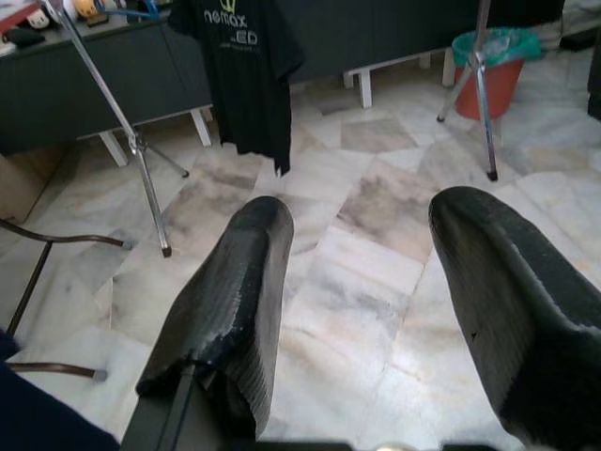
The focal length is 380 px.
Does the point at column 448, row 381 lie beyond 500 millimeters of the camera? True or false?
true
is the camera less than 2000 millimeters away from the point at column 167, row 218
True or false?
true
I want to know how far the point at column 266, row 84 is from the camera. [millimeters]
approximately 947 millimeters
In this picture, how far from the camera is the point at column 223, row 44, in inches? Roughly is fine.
approximately 39 inches
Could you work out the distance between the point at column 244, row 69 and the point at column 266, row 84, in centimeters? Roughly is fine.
approximately 10 centimeters
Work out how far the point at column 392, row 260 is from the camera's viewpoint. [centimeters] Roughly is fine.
approximately 100 centimeters
